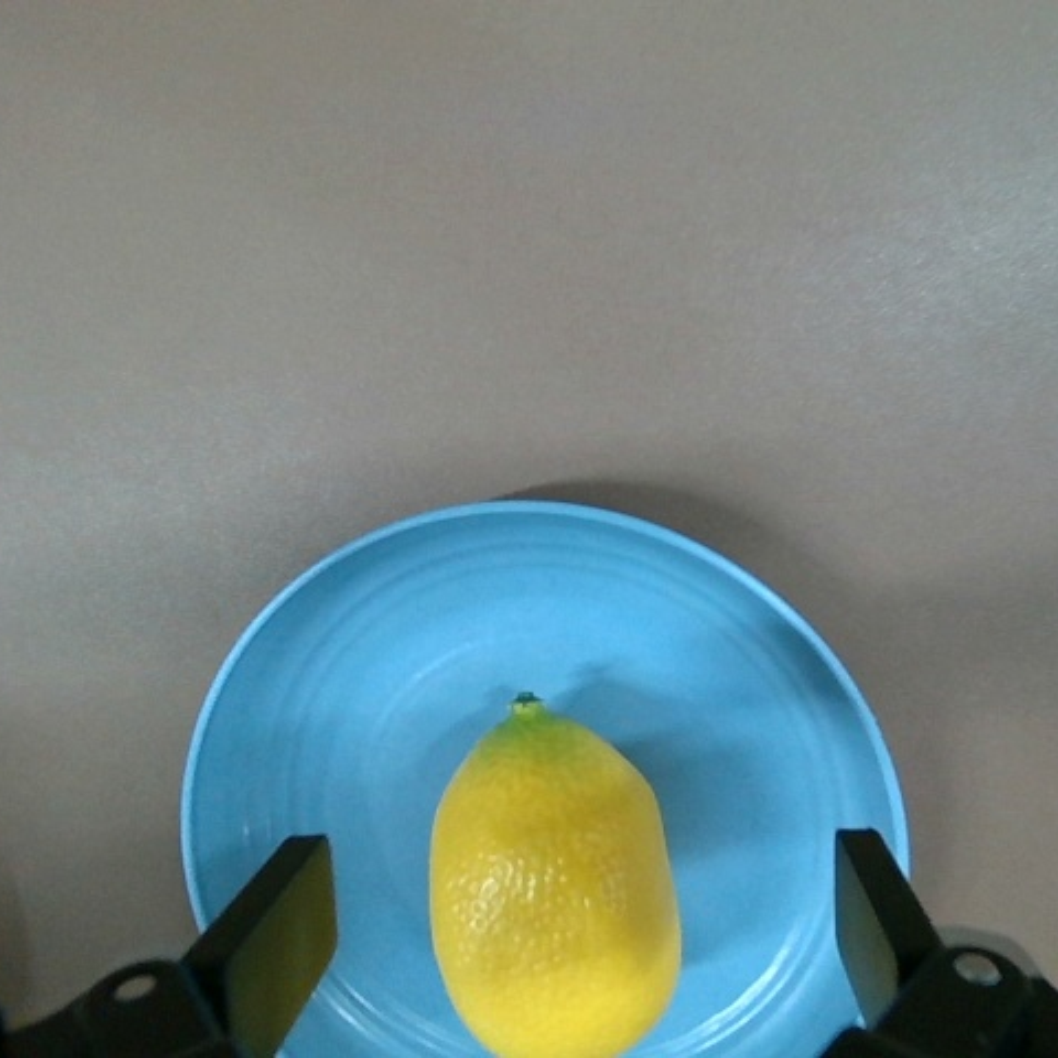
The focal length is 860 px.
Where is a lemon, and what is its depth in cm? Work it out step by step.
Pixel: (554, 880)
Endpoints: (430, 877), (671, 877)
Span in pixels = 671 - 430 = 241 px
Physical span ~ 5.7 cm
Depth = focal length * physical span / span in pixels = 860 * 5.7 / 241 = 20.3 cm
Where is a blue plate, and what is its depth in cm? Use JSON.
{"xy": [351, 684], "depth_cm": 24.1}
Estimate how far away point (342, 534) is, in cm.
24.7
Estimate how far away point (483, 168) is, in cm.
22.9
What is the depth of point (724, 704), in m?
0.234
